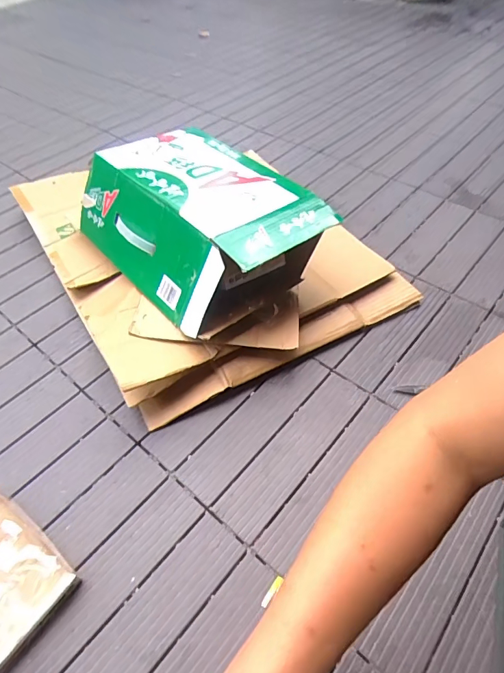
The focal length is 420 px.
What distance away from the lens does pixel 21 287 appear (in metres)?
0.84

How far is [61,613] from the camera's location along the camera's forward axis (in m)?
0.48

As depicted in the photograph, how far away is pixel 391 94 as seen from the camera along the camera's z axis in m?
1.46

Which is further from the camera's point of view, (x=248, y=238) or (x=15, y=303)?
(x=15, y=303)

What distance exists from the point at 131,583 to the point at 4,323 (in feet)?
1.73

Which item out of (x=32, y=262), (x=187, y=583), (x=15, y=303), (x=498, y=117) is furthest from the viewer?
(x=498, y=117)

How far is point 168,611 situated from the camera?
0.48 meters

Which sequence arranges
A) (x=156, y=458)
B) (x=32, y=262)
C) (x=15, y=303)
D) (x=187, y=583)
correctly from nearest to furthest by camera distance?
1. (x=187, y=583)
2. (x=156, y=458)
3. (x=15, y=303)
4. (x=32, y=262)

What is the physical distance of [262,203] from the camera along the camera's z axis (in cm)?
67.5

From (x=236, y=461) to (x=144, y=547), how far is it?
157mm

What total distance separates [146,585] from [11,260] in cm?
73.1

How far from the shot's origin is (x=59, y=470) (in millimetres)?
590

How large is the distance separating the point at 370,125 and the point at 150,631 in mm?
1385

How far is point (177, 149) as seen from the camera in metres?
0.78

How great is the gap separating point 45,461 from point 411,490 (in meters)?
0.53

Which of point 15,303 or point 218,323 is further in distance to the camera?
point 15,303

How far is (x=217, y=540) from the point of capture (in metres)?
0.53

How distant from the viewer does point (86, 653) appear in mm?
460

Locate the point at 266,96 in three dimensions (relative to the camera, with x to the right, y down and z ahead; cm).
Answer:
(5.2, -84.8, 147.5)

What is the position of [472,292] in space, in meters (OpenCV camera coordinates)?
(0.415, -0.083, 0.787)

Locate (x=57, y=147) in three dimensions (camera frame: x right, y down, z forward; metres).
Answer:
(-0.602, -0.587, 1.295)

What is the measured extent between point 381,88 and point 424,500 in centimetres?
160.6

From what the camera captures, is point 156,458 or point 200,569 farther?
point 156,458
